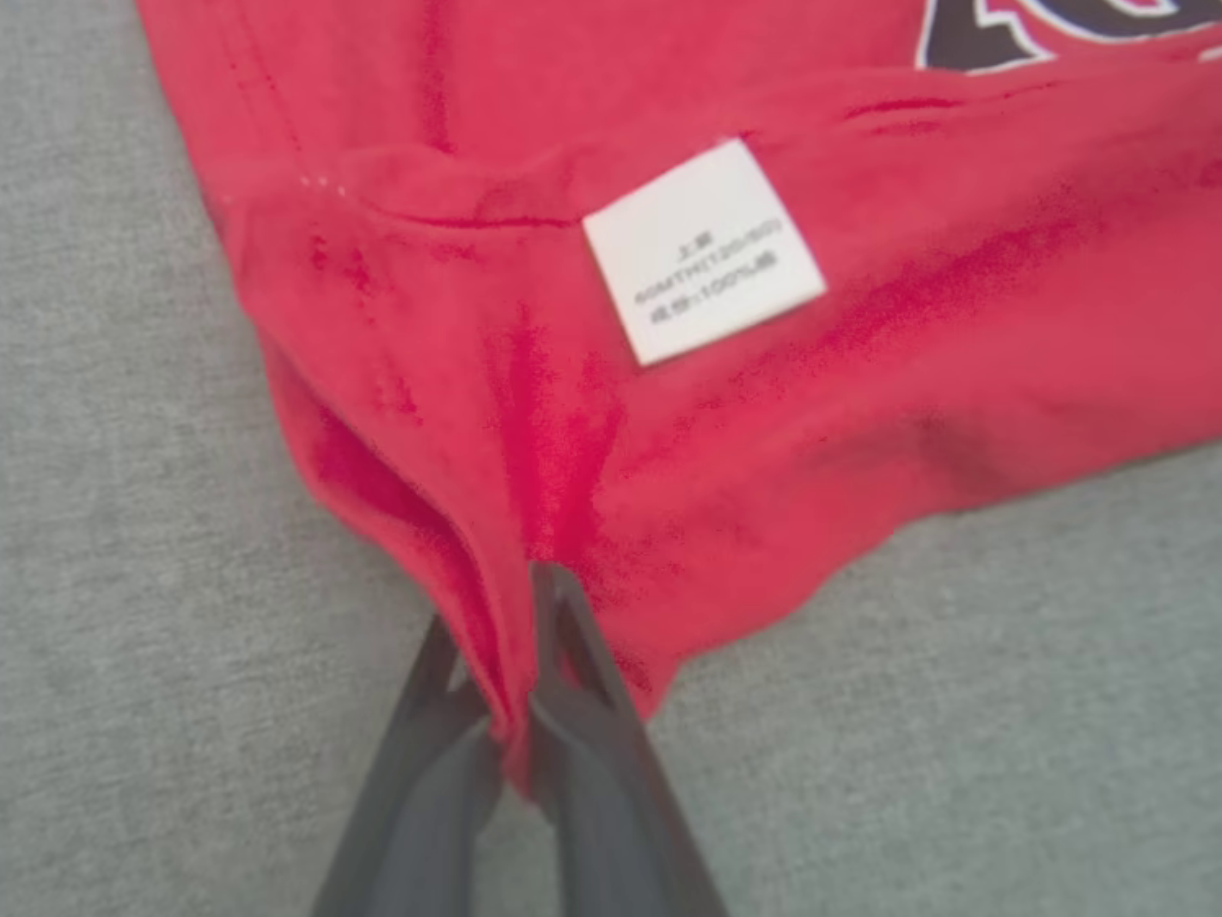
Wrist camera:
- What width must the gripper clear to close on the white tag, in inches?
- 1.2 inches
- What's the depth of the white tag in this frame, in inches?
- 4.8 inches
